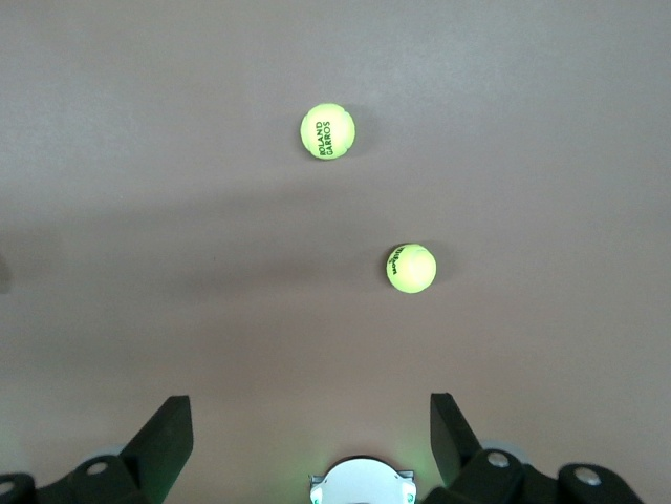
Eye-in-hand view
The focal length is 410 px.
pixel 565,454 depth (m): 0.694
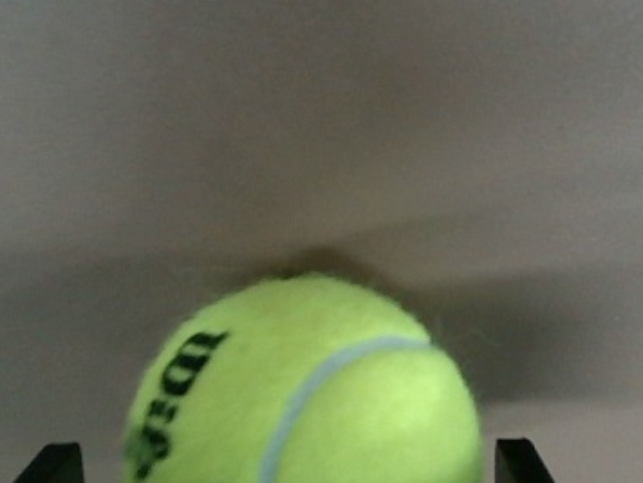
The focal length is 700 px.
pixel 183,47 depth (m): 0.125
